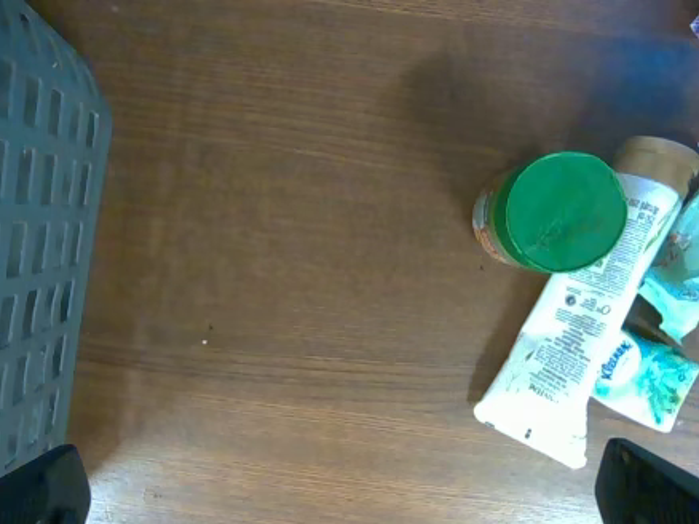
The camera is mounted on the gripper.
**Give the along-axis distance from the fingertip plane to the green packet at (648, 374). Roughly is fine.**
Around 21 centimeters.

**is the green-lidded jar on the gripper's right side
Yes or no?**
Yes.

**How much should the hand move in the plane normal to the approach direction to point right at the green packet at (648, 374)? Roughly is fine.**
Right 20 centimeters / down 13 centimeters.

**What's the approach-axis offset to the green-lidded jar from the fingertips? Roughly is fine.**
Around 20 centimeters.

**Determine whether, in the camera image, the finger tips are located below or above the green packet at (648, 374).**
Below.

